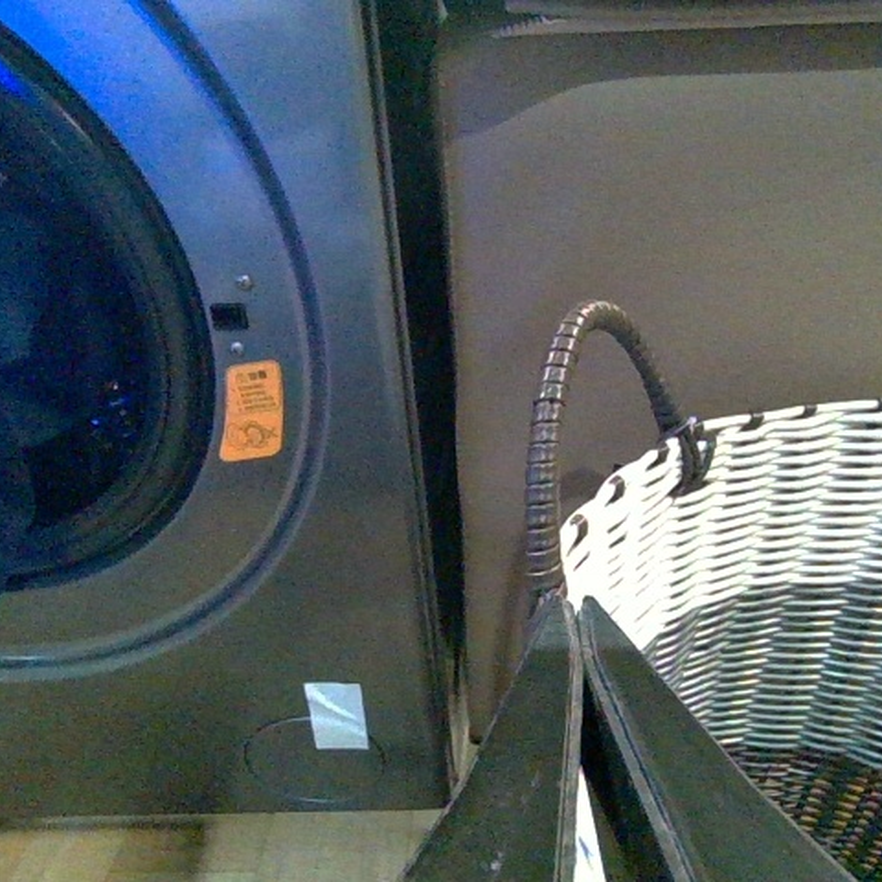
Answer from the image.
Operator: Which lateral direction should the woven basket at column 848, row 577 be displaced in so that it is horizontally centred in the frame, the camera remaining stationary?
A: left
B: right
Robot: A
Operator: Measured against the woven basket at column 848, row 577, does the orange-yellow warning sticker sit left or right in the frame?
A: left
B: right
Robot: A
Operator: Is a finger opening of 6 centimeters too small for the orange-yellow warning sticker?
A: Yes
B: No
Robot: B
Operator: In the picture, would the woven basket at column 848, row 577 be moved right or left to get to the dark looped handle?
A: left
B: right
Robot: A
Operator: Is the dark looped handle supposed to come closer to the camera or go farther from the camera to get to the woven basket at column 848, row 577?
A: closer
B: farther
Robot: B
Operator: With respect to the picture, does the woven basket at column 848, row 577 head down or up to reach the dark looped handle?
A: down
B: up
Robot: B
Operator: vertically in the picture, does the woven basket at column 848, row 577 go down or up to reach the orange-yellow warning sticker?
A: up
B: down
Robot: A
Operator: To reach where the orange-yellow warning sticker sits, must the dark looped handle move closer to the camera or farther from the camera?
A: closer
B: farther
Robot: B
